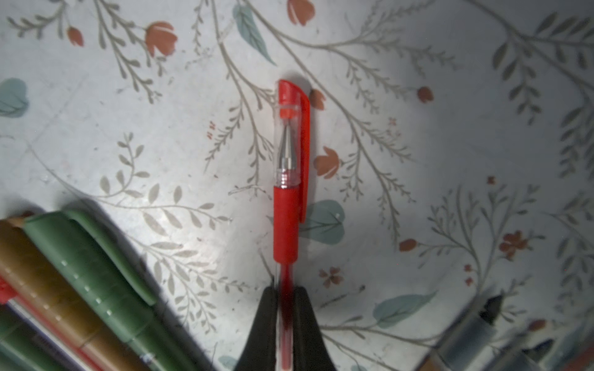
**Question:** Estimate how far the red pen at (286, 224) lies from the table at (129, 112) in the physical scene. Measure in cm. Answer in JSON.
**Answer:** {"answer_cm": 7.4}

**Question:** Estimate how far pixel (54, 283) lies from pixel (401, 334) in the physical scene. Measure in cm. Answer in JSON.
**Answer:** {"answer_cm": 15.5}

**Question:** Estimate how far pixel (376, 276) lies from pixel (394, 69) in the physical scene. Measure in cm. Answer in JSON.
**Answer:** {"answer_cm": 8.5}

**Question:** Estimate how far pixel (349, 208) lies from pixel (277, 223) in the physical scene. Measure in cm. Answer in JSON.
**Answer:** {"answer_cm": 3.2}

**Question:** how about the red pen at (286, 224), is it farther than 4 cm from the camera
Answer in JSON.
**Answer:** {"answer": true}

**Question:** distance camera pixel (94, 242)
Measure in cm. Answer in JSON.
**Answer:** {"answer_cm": 8.3}

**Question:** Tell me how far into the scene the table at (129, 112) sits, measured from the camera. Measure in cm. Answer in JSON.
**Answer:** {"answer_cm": 8.1}

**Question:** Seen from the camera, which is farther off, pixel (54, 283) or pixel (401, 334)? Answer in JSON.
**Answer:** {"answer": "pixel (401, 334)"}

